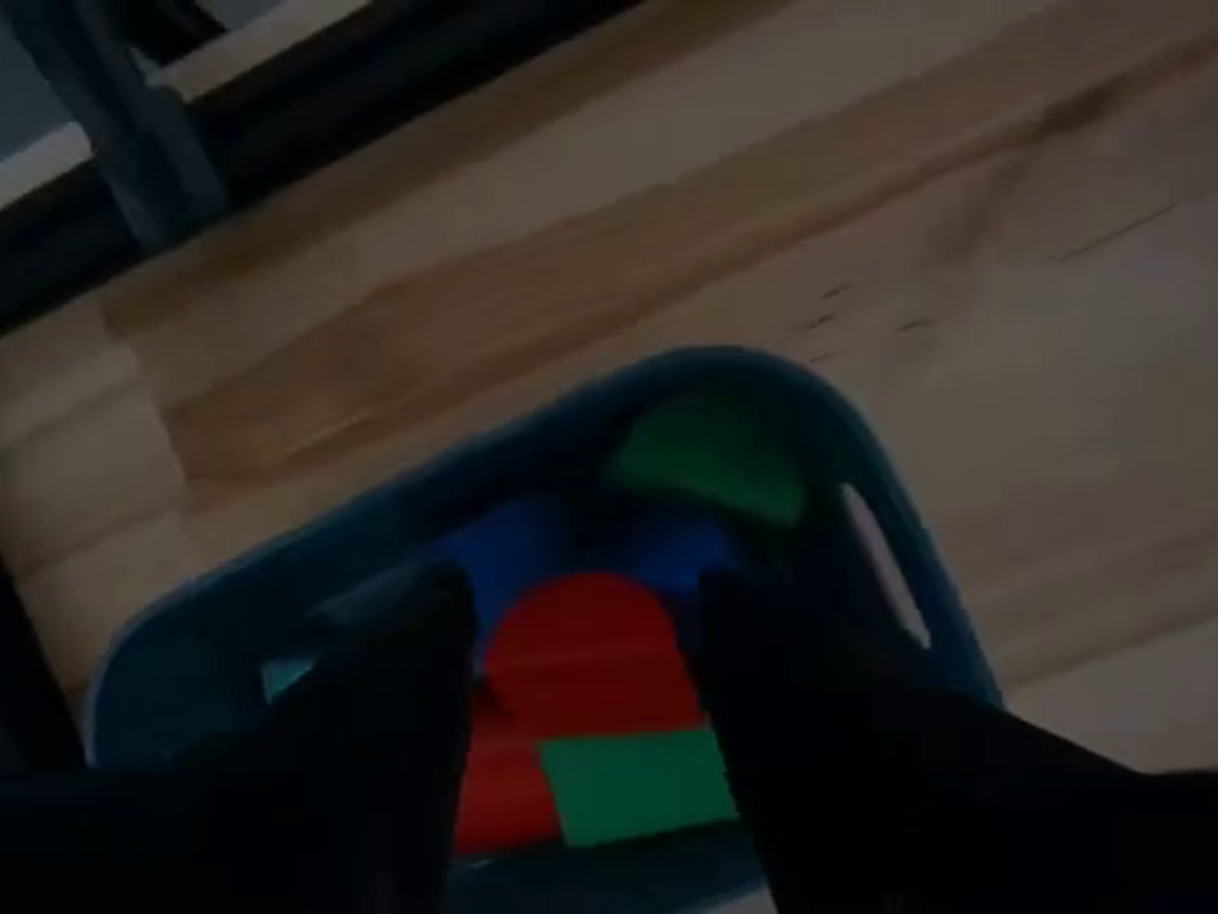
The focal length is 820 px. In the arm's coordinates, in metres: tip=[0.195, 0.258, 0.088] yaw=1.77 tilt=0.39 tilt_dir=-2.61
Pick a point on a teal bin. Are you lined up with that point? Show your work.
Teal bin: at (178, 694)
Going straight down, the gripper lands at: (610, 563)
Offset right in the picture ≈ -0.091 m
Offset up in the picture ≈ -0.028 m
Picture right, in the arm's axes = (cos(yaw), sin(yaw)) = (cos(1.77), sin(1.77)) = (-0.198, 0.980)
Picture up, in the arm's axes = (-sin(yaw), cos(yaw)) = (-0.980, -0.198)
Move = offset right × picture right + offset up × picture up = -0.091 × (-0.198, 0.980) + (-0.028) × (-0.980, -0.198) = (0.045, -0.084) m
New position = tip + move = (0.195, 0.258) + (0.045, -0.084) = (0.240, 0.174) m
Length of the move = √(0.045² + (-0.084)²) = 0.095 m
Lined up (within 0.02 m)? 0.095 ≥ 0.02, so no
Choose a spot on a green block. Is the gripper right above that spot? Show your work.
Green block: at (635, 785)
Going straight down, the gripper lands at: (610, 563)
Offset right in the picture ≈ 0.005 m
Offset up in the picture ≈ -0.048 m
Picture right, in the arm's axes = (cos(yaw), sin(yaw)) = (cos(1.77), sin(1.77)) = (-0.198, 0.980)
Picture up, in the arm's axes = (-sin(yaw), cos(yaw)) = (-0.980, -0.198)
Move = offset right × picture right + offset up × picture up = 0.005 × (-0.198, 0.980) + (-0.048) × (-0.980, -0.198) = (0.046, 0.014) m
New position = tip + move = (0.195, 0.258) + (0.046, 0.014) = (0.241, 0.272) m
Length of the move = √(0.046² + 0.014²) = 0.048 m
Lined up (within 0.02 m)? 0.048 ≥ 0.02, so no
